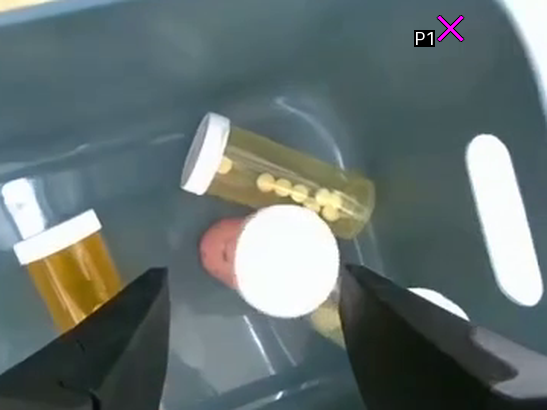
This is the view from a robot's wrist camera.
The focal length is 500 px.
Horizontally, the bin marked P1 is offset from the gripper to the right.
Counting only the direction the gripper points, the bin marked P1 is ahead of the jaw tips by thirty-three millimetres.
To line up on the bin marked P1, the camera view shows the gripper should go up.
